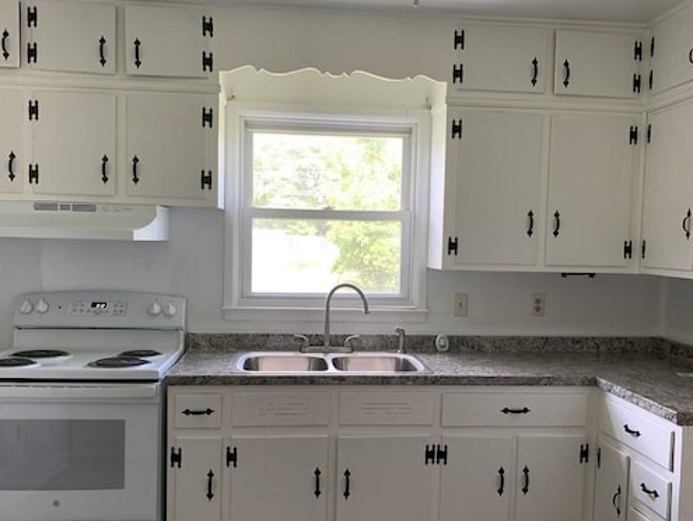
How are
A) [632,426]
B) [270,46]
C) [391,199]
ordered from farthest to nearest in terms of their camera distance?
[391,199] > [270,46] > [632,426]

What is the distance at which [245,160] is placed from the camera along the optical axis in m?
3.19

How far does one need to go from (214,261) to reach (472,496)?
5.31 feet

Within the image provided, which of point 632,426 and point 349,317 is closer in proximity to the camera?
point 632,426

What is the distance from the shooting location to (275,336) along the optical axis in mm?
3111

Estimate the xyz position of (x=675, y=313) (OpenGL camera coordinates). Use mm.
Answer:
(1676, -268, -3163)

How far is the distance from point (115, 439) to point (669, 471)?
2.02 m

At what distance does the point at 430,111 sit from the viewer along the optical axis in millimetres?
3205

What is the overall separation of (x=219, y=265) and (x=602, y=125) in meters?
1.93

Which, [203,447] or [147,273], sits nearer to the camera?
[203,447]

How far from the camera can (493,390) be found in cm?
259

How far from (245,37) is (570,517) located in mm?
2481

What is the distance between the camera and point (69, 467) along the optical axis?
243 cm

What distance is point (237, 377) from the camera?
8.19 feet

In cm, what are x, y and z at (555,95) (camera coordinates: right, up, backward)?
(95, 75, -289)

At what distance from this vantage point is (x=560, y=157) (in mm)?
2895

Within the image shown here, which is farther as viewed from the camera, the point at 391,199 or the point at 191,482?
the point at 391,199

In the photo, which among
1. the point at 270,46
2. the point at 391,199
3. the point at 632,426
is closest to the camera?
the point at 632,426

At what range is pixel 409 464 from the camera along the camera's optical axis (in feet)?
8.41

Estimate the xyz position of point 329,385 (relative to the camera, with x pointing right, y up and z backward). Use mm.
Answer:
(-68, -506, -2529)

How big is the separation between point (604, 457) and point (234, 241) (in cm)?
195

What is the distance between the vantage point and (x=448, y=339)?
3.17 m

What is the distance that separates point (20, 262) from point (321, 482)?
5.78ft
